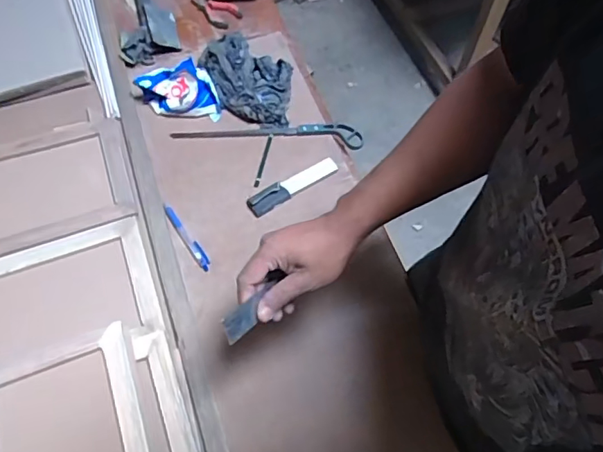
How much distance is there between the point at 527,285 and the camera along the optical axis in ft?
1.08

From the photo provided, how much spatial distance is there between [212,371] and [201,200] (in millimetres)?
282

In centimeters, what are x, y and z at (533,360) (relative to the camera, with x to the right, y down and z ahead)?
(14.7, 8.5, 32.1)

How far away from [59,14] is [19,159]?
18.57 inches

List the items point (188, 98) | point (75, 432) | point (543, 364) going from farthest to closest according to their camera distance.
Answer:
point (188, 98)
point (75, 432)
point (543, 364)

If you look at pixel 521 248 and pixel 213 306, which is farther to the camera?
pixel 213 306

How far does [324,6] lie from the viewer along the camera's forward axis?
220.6 centimetres

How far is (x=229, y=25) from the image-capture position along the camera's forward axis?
1052mm

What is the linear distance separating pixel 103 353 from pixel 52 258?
0.650 feet

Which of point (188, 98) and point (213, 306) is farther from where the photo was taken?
point (188, 98)

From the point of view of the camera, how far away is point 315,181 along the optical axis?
84.5 centimetres

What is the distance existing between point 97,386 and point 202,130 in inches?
18.16

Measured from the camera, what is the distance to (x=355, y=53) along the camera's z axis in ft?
6.74

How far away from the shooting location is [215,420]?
66.1 cm

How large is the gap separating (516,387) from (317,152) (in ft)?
1.92

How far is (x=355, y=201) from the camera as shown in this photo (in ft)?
1.78

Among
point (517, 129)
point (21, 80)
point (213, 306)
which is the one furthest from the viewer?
point (21, 80)

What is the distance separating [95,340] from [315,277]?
1.047 ft

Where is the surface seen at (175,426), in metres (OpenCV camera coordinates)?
(-0.154, 0.246, 0.622)

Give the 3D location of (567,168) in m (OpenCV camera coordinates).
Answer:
(0.149, -0.032, 0.285)

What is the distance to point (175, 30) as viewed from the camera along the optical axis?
39.89 inches

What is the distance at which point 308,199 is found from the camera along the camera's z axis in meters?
0.83

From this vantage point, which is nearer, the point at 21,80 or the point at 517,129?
the point at 517,129
